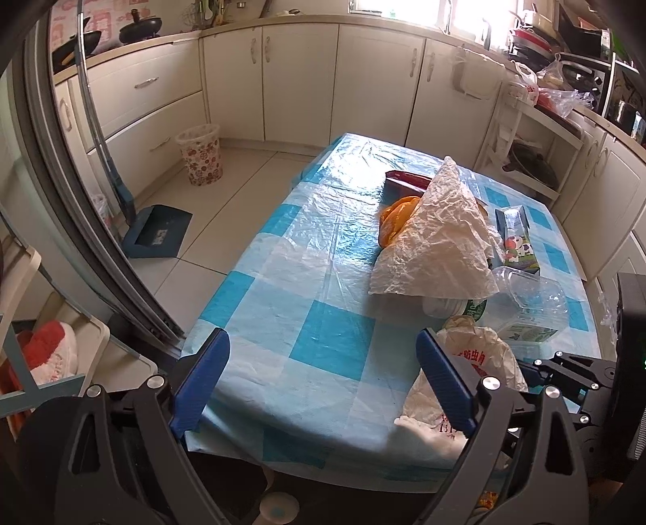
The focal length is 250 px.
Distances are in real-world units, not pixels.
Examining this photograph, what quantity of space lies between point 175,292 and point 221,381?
0.67 m

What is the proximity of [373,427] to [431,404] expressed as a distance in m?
0.04

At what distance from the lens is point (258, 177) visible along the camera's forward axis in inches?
44.44

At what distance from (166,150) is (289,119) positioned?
0.65 m

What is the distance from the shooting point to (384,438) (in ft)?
0.45

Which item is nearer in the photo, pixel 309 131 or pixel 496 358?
pixel 496 358

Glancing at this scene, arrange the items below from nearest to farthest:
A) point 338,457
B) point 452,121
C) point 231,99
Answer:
point 338,457 → point 452,121 → point 231,99

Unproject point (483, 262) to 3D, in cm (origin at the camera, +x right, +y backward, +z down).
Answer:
(12.8, -16.8, 0.0)

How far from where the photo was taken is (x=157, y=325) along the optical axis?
0.51 metres

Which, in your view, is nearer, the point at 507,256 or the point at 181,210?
the point at 507,256

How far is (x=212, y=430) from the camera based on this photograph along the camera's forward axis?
0.15 meters

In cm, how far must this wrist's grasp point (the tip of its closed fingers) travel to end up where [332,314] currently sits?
7.2

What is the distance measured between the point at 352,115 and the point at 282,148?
1.442 feet

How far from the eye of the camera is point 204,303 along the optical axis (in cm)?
68.0

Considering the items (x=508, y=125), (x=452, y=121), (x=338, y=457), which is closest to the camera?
(x=338, y=457)

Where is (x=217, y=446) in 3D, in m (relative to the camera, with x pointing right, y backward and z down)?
(-0.083, -0.145, 0.147)

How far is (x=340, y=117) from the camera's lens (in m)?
1.04

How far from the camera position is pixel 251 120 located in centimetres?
115.5

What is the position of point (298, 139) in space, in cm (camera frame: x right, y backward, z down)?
(-12.0, -119.4, -64.7)

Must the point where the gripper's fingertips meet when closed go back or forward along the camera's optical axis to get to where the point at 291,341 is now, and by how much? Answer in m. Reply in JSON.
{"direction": "forward", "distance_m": 0.053}

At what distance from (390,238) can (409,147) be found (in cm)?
104.8

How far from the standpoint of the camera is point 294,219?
0.28 m

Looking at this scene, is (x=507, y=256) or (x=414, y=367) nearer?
(x=414, y=367)

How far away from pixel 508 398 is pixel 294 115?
4.321ft

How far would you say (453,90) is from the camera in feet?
2.50

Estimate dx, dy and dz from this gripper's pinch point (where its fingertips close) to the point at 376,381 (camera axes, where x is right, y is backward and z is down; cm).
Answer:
(4.0, -3.5, 5.2)

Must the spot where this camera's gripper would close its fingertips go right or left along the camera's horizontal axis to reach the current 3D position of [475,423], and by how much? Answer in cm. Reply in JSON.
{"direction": "right", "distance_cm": 4.6}
